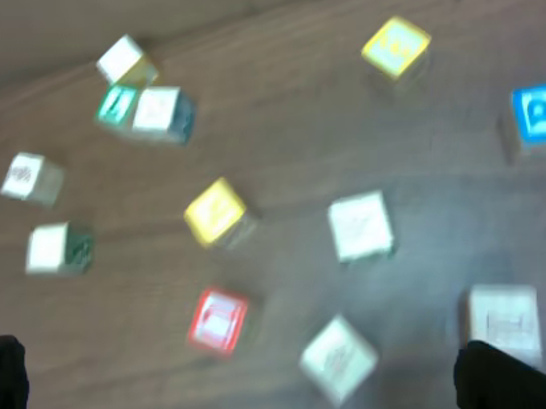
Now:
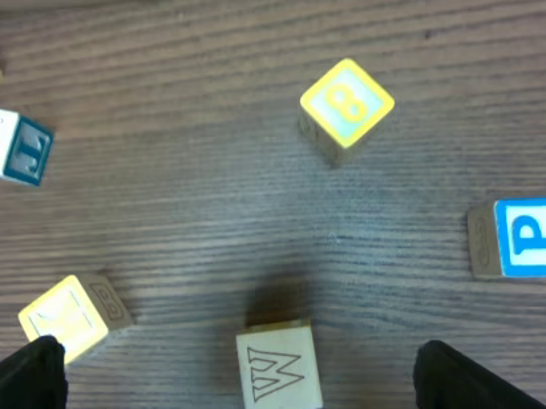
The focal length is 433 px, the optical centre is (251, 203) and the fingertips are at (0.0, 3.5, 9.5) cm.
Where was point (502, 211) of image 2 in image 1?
[518, 98]
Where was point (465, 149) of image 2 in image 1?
[495, 70]
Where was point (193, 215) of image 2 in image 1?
[294, 147]
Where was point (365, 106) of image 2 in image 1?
[410, 44]
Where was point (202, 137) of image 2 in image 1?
[296, 96]
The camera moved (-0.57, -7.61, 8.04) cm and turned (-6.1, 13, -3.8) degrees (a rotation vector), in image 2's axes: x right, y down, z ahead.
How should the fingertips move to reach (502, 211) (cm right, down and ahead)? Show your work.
Same point in image 1: (518, 98)
Lens distortion: small
Without the rotation = (518, 98) rotated by (6.1, -13, 3.8) degrees = (410, 75)
Shift in y = 75 - 211 = -136 px
Pixels from centre = 75 - 203 = -128 px
Depth = (focal length * move down - pixels from centre * move ahead) / shift = (433 * (-7.61) - (-128) * 8.04) / (-136) = (-3295.13 - (-1029.12)) / (-136) = -2266.01 / (-136) = 16.7 cm
Right of the camera = (x - centre x) * depth / focal length = (502 - 251) * 16.7 / 433 = 9.7 cm
Down from the camera = (y - centre y) * depth / focal length = (211 - 203) * 16.7 / 433 = 0.3 cm
From the fingertips = (right, down, depth) - fingertips = (9.7, 0.3, 16.7) - (0.0, 3.5, 9.5) = (9.7, -3.2, 7.2) cm
Is that point where the fingertips would close? no
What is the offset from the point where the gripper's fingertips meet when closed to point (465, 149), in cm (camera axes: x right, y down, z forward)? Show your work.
Same point in image 1: (495, 70)
Lens distortion: small
Without the rotation = (495, 70) rotated by (6.1, -13, 3.8) degrees = (393, 46)
Shift in y = 46 - 149 = -103 px
Pixels from centre = 46 - 203 = -157 px
Depth = (focal length * move down - pixels from centre * move ahead) / shift = (433 * (-7.61) - (-157) * 8.04) / (-103) = (-3295.13 - (-1262.28)) / (-103) = -2032.85 / (-103) = 19.7 cm
Right of the camera = (x - centre x) * depth / focal length = (465 - 251) * 19.7 / 433 = 9.7 cm
Down from the camera = (y - centre y) * depth / focal length = (149 - 203) * 19.7 / 433 = -2.5 cm
From the fingertips = (right, down, depth) - fingertips = (9.7, -2.5, 19.7) - (0.0, 3.5, 9.5) = (9.7, -6.0, 10.2) cm
Is that point where the fingertips would close? no
